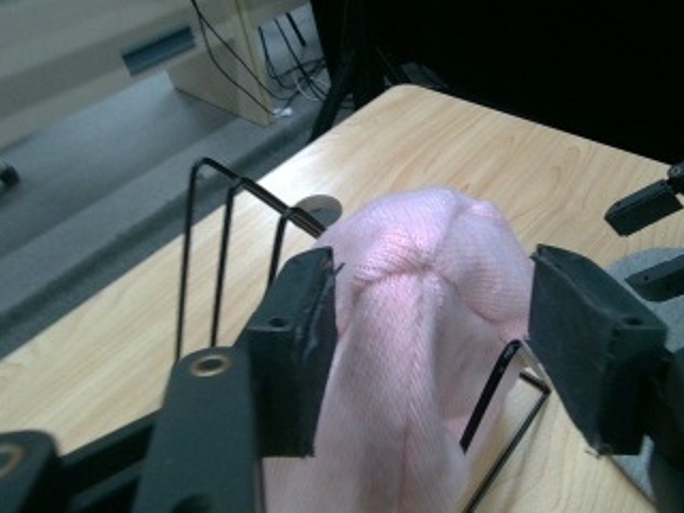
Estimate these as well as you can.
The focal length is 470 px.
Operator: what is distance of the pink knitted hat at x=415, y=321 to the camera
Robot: 0.11 m
